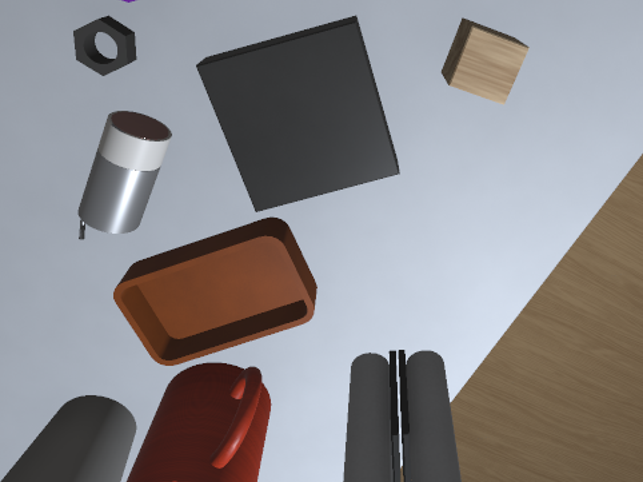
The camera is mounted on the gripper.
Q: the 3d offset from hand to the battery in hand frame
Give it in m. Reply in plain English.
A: 0.141 metres left, 0.000 metres up and 0.157 metres forward.
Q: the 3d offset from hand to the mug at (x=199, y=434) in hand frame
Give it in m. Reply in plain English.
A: 0.115 metres left, 0.157 metres down and 0.128 metres forward.
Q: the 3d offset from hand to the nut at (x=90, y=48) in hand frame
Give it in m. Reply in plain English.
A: 0.157 metres left, 0.060 metres up and 0.183 metres forward.
